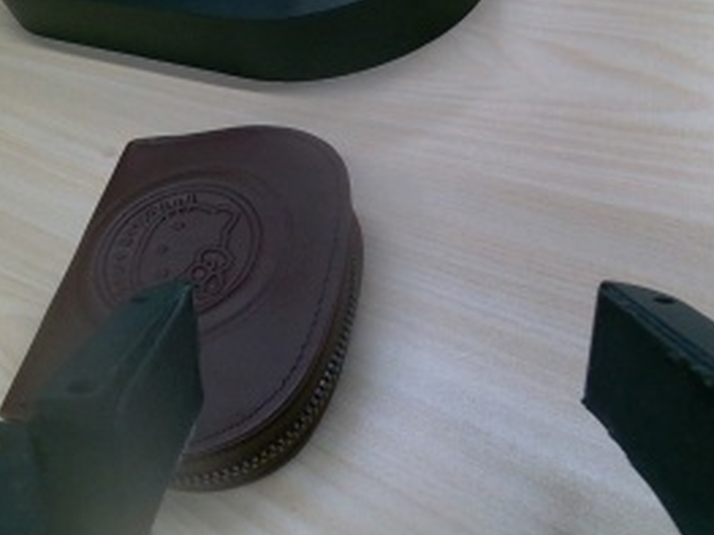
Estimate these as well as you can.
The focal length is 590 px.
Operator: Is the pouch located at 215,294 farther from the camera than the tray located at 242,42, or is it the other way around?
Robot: tray
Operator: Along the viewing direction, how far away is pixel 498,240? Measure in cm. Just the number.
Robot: 18.0
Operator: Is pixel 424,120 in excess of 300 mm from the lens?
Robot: No
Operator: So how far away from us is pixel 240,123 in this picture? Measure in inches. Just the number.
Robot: 9.3
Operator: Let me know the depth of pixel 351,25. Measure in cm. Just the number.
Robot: 22.4
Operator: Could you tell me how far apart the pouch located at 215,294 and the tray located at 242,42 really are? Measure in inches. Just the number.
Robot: 5.0
